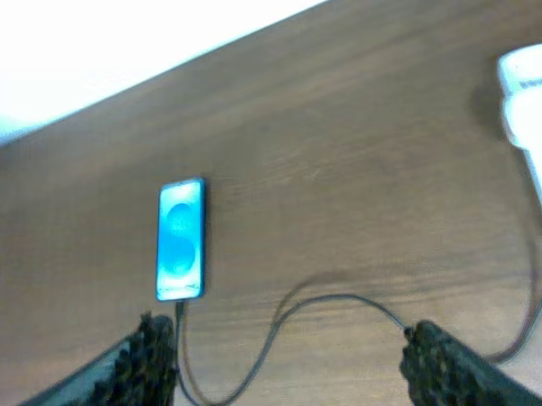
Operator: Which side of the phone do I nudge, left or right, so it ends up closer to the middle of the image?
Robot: Left
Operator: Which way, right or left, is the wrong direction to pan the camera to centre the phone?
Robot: Right
